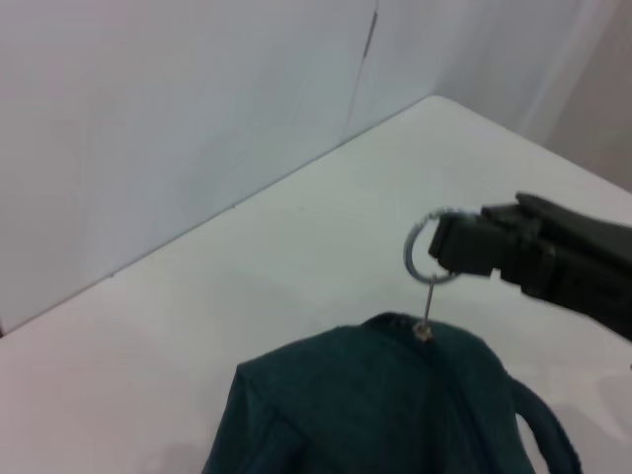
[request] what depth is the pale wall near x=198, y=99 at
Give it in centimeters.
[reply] Around 42.2 centimeters.
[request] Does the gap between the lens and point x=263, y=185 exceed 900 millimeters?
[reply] No.
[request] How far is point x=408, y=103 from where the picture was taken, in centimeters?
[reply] About 73.2 centimeters from the camera.
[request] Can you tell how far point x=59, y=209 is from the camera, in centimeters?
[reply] Maybe 38.2 centimeters.
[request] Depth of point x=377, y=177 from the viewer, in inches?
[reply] I'd estimate 24.9 inches.
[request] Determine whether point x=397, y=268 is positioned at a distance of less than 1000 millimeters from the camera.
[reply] Yes.
